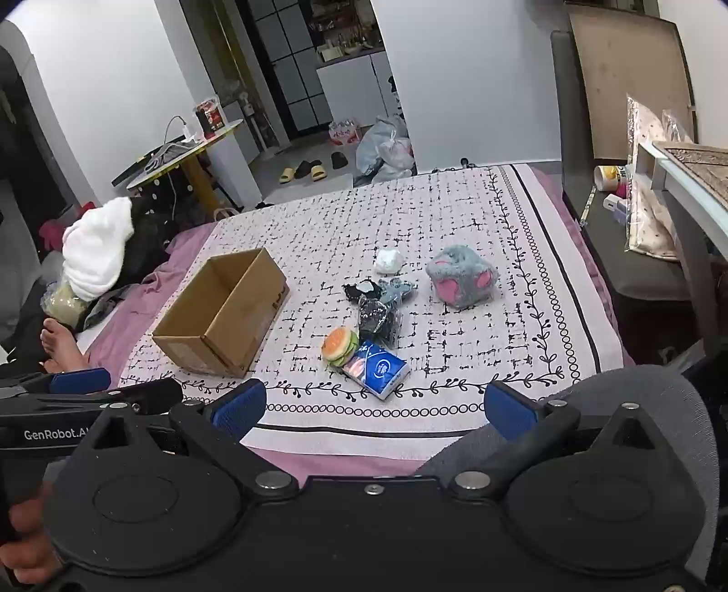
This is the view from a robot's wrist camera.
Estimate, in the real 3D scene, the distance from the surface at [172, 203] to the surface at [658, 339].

6.5 feet

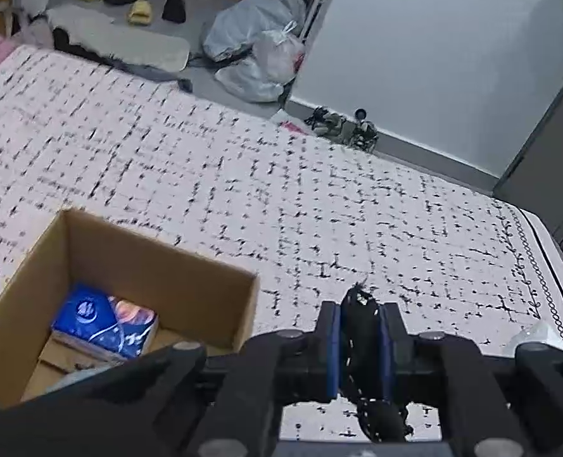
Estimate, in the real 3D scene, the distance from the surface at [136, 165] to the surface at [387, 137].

4.3 feet

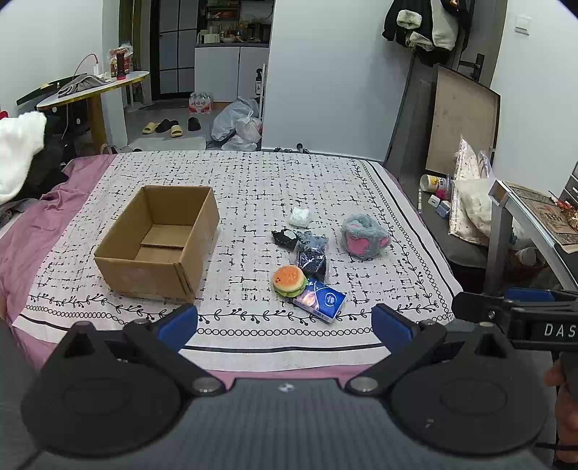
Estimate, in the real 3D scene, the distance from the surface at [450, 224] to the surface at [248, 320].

2.0 feet

